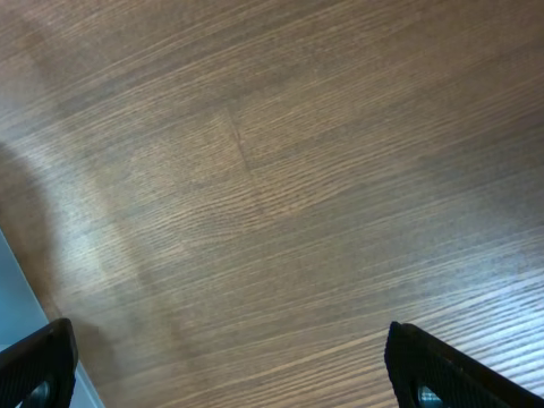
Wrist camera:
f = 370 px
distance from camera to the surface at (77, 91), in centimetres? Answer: Around 30 centimetres.
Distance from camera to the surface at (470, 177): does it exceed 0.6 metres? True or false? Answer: False.
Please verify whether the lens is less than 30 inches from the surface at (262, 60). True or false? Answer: True.
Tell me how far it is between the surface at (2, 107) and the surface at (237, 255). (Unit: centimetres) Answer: Around 24 centimetres.
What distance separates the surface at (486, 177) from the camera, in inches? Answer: Around 12 inches.
